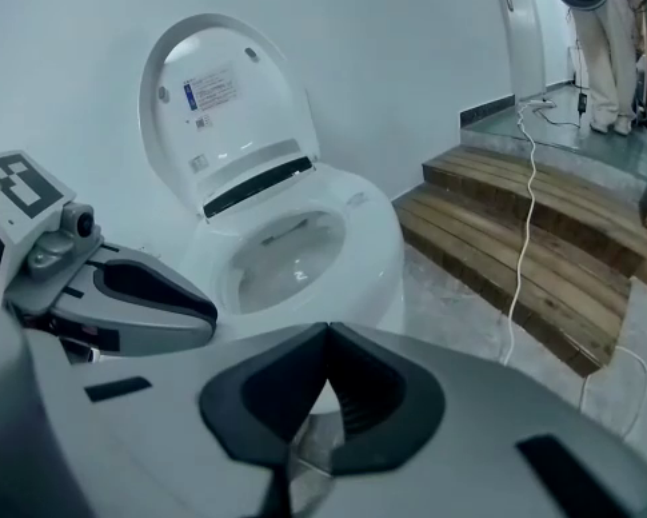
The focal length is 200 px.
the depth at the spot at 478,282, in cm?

55.5 centimeters

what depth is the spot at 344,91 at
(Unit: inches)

22.6 inches

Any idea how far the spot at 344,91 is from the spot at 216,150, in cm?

50.6 centimeters

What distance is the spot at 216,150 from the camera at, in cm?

44.5 centimeters

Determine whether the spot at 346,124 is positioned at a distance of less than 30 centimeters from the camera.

No

